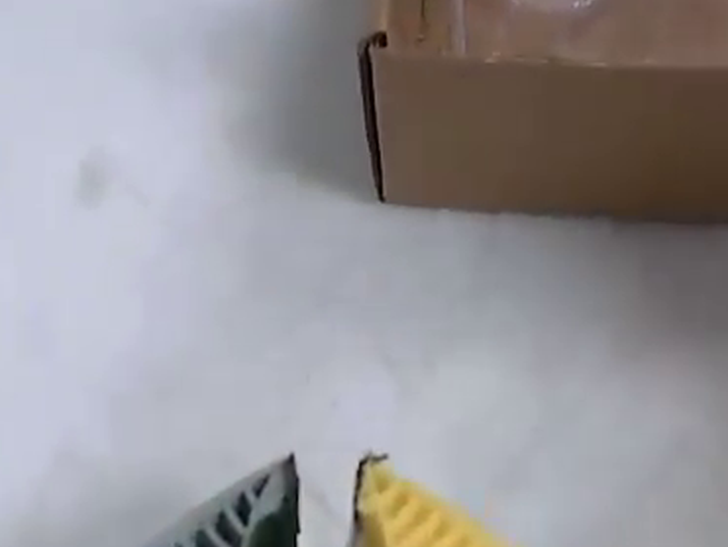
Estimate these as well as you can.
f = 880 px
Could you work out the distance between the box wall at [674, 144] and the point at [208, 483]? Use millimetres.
~115 millimetres.
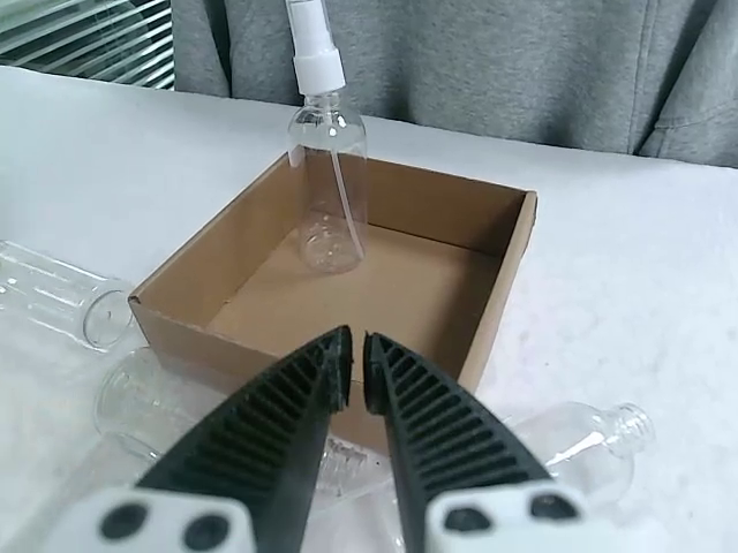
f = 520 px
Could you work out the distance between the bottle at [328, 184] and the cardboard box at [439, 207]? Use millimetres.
~69 millimetres.
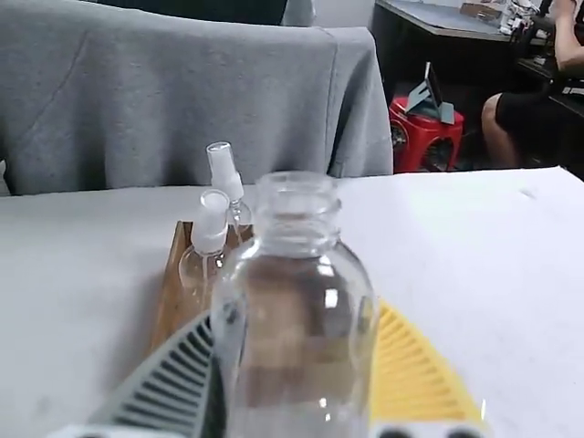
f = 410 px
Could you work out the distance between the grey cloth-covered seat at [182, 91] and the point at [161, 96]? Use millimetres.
~24 millimetres.
